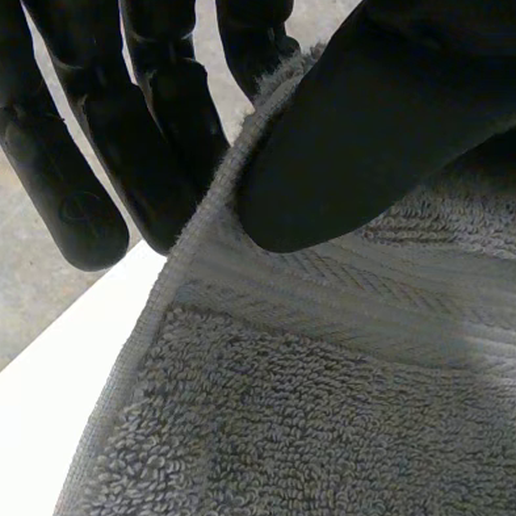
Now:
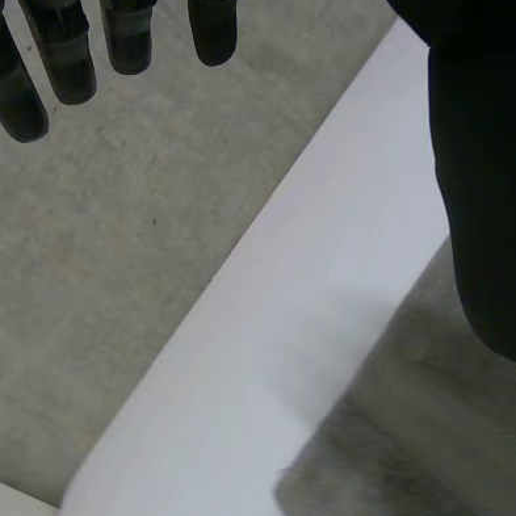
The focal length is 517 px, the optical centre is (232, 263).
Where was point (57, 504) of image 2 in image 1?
out of view
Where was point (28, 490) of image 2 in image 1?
out of view
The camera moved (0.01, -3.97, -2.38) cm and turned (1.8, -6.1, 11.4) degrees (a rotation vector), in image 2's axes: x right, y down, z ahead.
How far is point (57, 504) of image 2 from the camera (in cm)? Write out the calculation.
In image 1: out of view, so can't triangulate
Estimated depth: about 63.3 cm
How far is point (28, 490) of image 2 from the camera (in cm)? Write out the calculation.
In image 1: out of view, so can't triangulate
Estimated depth: about 62.6 cm
